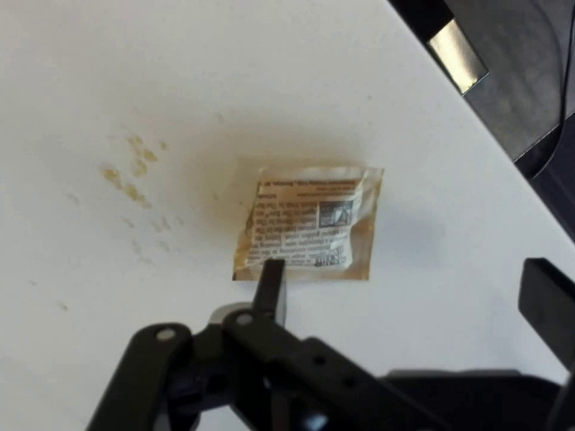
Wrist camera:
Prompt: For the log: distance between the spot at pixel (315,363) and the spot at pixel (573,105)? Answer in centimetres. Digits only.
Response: 103.2

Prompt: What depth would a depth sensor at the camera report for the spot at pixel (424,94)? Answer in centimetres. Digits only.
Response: 15.9

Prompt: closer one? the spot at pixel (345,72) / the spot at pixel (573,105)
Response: spot at pixel (345,72)

